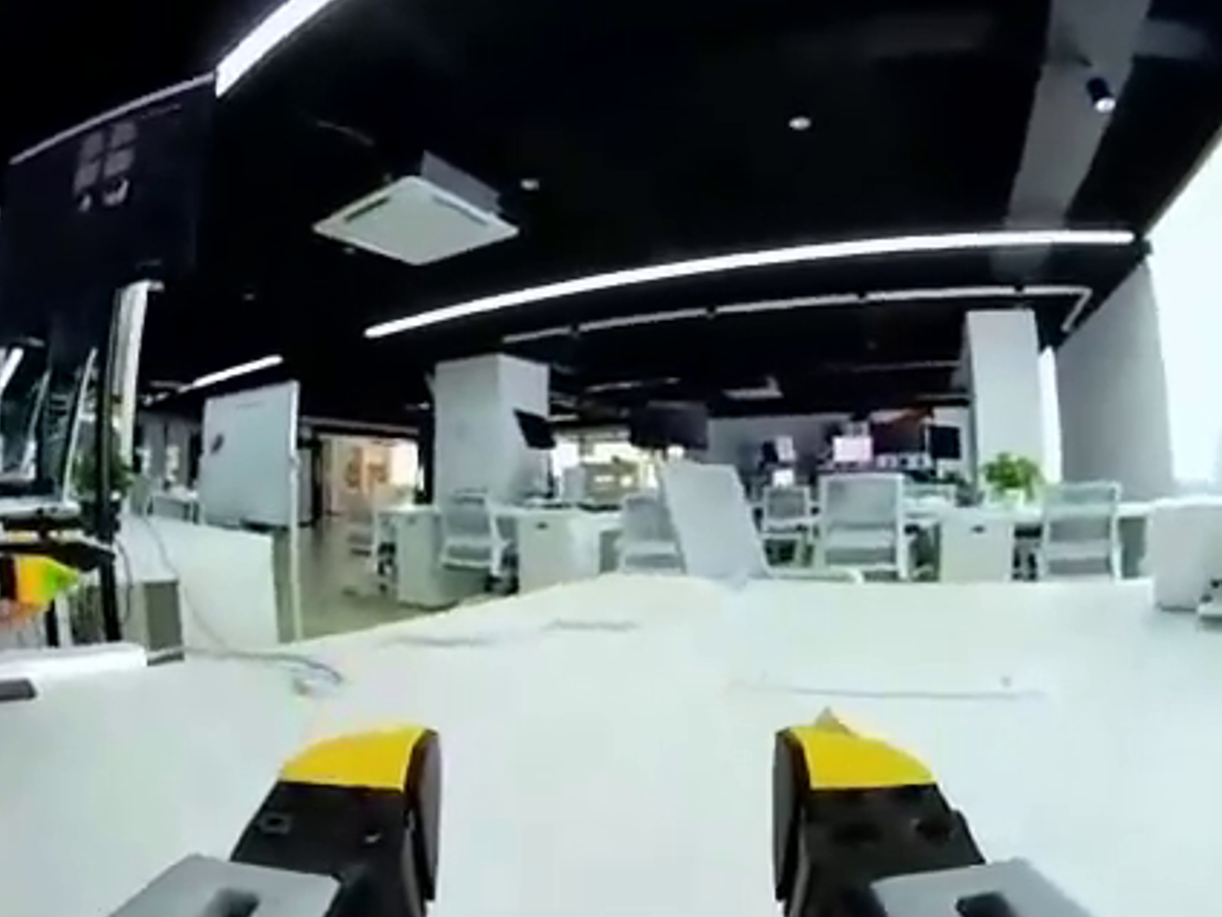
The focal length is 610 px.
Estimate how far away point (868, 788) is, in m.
0.070
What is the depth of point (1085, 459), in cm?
421.5
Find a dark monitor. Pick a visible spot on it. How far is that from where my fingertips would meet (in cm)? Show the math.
Where the fingertips would meet: at (656, 708), depth ~ 12.8 cm
Dark monitor: at (670, 422), depth ~ 461.9 cm
Ahead = object depth - fingertip depth = 461.9 - 12.8 = 449.1 cm
Right of the fingertips ~ 47.8 cm
Down from the fingertips ~ -34.6 cm
Distance = sqrt(ahead**2 + right**2 + down**2) = sqrt(449.1**2 + 47.8**2 + (-34.6)**2) = 453.0 cm
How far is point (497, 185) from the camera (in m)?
3.345
